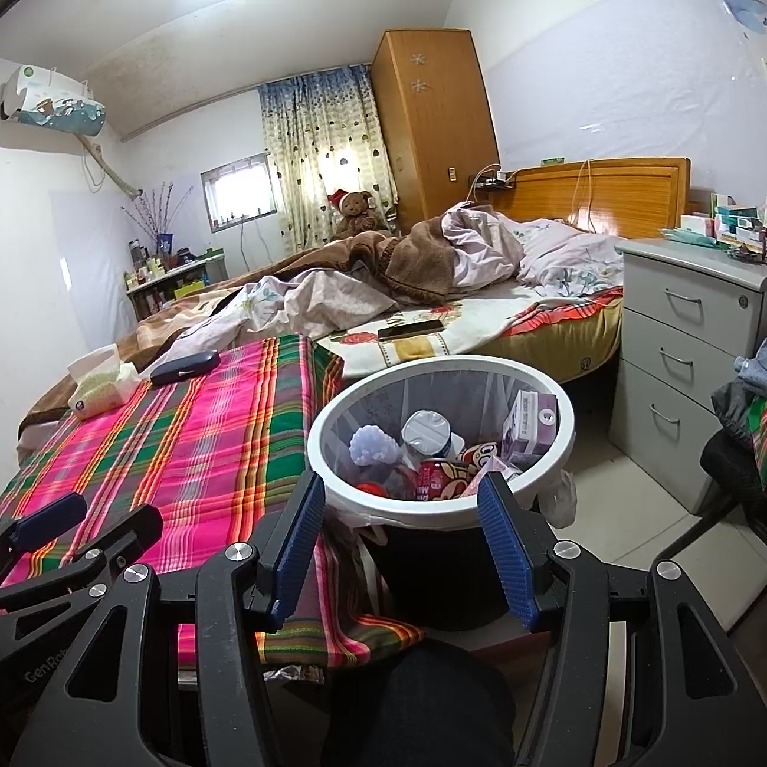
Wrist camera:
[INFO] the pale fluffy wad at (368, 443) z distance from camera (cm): 30
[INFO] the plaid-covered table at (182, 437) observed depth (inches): 15
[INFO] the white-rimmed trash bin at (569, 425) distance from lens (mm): 265
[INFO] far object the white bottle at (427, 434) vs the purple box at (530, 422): white bottle
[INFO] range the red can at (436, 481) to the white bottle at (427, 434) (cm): 5
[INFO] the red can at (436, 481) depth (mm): 329
